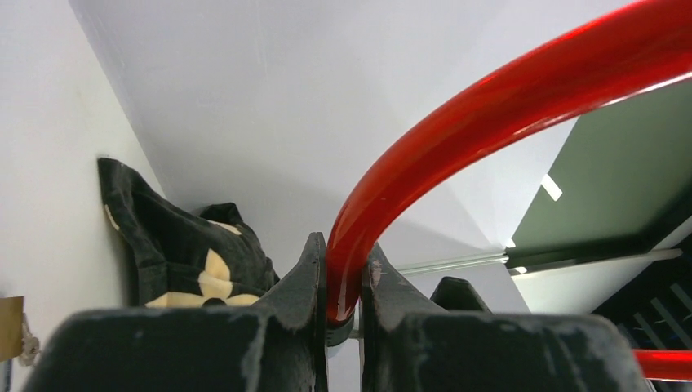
Of the point at [30, 37] and the point at [543, 160], the more remote from the camera is the point at [543, 160].
In camera coordinates, the point at [264, 40] has a depth of 565 mm.
Measured from the camera, the point at [596, 256] is 1647 mm away.
In terms of distance to the camera, between the point at [37, 256] and the point at [291, 235] the larger belongs to the point at [291, 235].
The point at [497, 309] lies at roughly 1078 mm from the camera.
The direct distance between the point at [291, 235] and the point at [543, 160] works out to 682 mm.
